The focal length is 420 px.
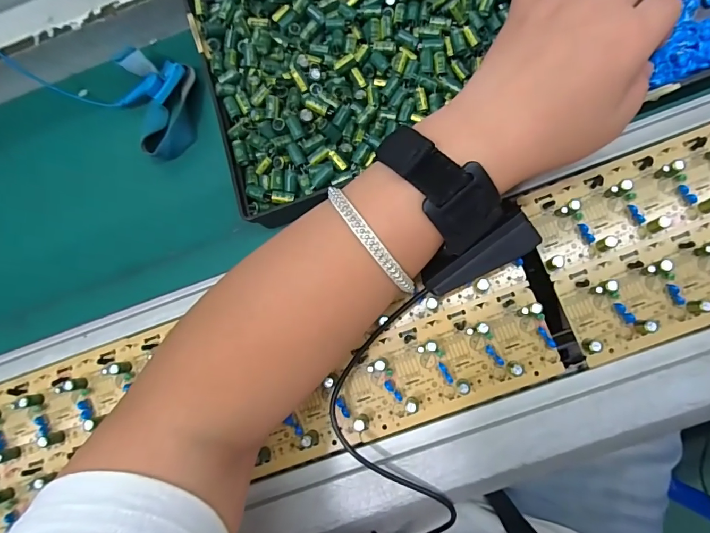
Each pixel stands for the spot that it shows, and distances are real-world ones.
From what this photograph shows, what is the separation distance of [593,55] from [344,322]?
0.574ft

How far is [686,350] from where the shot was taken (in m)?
0.246

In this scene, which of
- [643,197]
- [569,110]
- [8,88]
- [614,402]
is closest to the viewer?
[569,110]

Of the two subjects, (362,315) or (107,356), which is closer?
(362,315)

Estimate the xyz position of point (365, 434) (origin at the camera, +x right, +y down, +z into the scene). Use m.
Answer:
(0.008, 0.111, 0.279)

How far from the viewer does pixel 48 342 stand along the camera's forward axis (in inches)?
12.49

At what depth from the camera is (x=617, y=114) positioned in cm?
20.8

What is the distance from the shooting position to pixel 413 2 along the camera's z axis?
0.280 metres

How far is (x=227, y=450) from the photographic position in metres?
0.199

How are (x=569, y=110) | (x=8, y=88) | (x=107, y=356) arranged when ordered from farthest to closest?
1. (x=8, y=88)
2. (x=107, y=356)
3. (x=569, y=110)

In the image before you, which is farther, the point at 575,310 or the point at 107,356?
the point at 107,356

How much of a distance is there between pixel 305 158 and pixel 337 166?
21mm

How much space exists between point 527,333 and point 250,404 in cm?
17.7

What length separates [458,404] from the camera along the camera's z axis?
0.889 ft

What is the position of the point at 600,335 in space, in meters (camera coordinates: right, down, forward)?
(0.158, 0.045, 0.260)

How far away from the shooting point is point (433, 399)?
27.4 cm

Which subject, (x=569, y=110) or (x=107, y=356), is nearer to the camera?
(x=569, y=110)

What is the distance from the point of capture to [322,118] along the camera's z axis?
0.269 meters

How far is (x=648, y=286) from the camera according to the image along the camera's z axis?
0.850 feet

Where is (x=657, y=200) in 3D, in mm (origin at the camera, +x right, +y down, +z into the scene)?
(202, -44, 266)

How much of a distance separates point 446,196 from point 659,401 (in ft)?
0.597

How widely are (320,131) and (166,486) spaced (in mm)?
206

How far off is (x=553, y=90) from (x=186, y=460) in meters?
0.236
